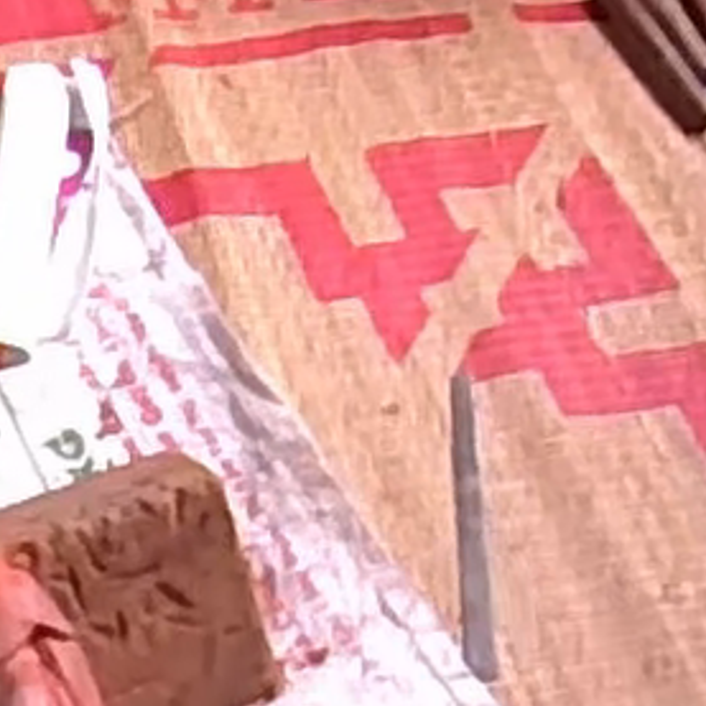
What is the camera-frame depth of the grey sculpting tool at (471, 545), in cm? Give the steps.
Edges: (458, 371), (481, 681)
Real span across the line of sight ≈ 14.9 cm
Apparent span = sqrt((481 - 458)^2 + (681 - 371)^2) = 311 px
Focal length ≈ 1760 px
Depth = focal length * real span / apparent span = 1760 * 14.9 / 311 = 84.3 cm
